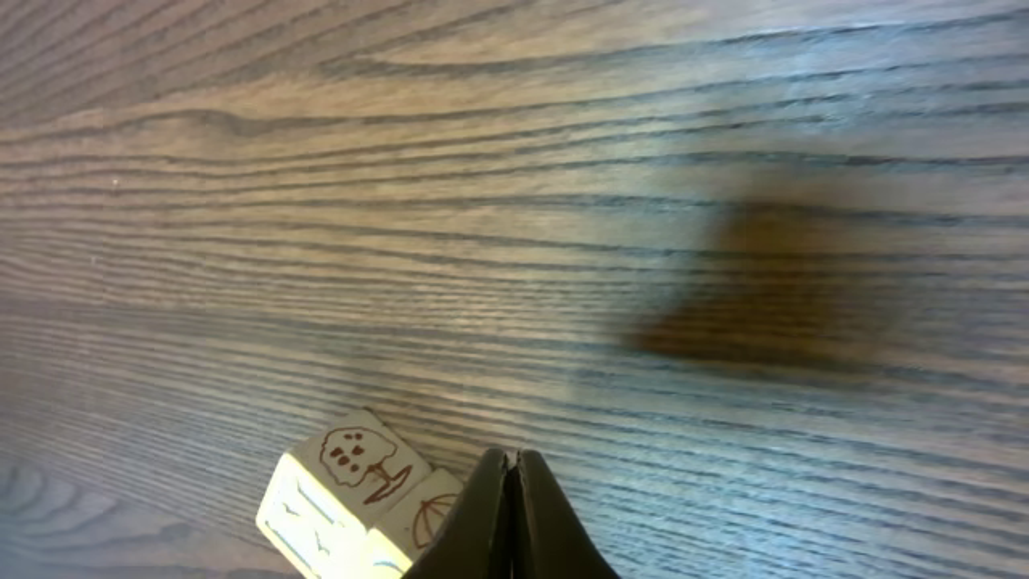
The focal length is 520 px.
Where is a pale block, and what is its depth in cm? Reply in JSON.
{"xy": [348, 473], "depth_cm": 13.4}
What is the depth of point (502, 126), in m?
0.123
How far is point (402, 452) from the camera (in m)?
0.149
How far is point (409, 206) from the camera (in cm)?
13.8
